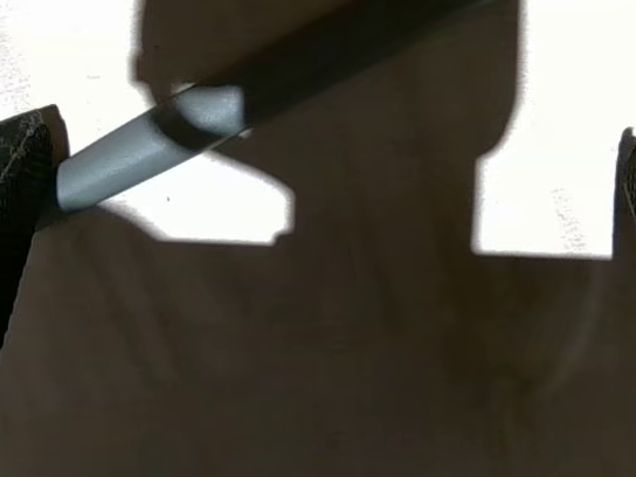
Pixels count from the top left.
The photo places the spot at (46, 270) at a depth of 5.3 inches.
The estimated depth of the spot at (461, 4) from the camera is 4.7 inches.
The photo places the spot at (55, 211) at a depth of 5.1 inches.
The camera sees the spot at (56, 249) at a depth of 5.3 inches.
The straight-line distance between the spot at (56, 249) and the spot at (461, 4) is 3.2 inches.
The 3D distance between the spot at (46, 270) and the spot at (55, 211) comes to 0.5 inches.
